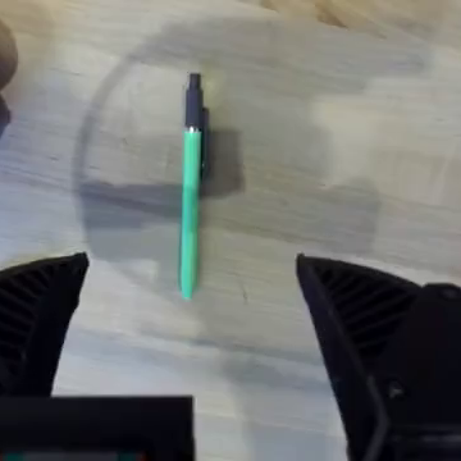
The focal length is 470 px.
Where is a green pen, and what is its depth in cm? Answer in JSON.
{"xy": [195, 97], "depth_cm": 28.0}
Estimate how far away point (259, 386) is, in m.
0.350
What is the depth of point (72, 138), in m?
0.293
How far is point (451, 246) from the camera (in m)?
0.319
